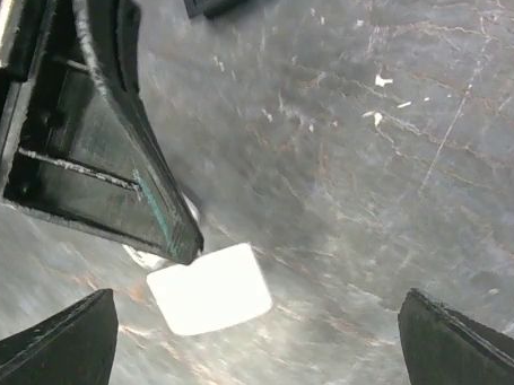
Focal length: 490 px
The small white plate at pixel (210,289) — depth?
20.8 centimetres

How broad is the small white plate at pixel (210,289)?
3.2 centimetres

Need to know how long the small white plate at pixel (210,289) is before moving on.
4.8 centimetres

